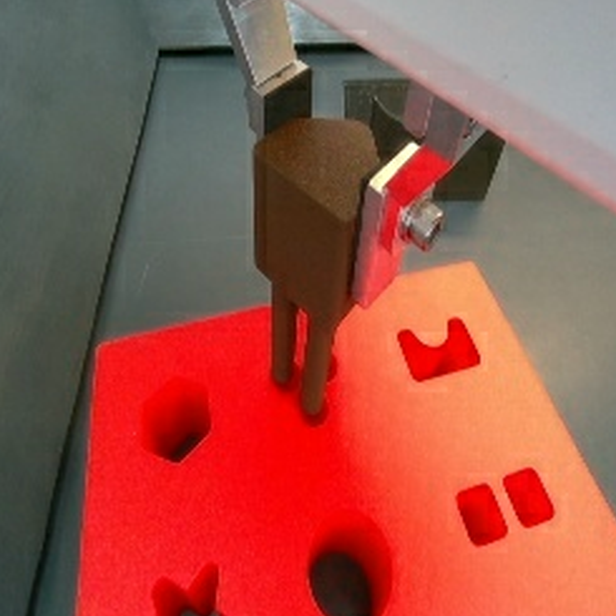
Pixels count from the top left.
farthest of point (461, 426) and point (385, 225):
point (461, 426)
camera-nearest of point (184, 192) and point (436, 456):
point (436, 456)
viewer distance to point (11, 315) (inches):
9
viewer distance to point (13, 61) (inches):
11
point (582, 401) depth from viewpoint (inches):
11
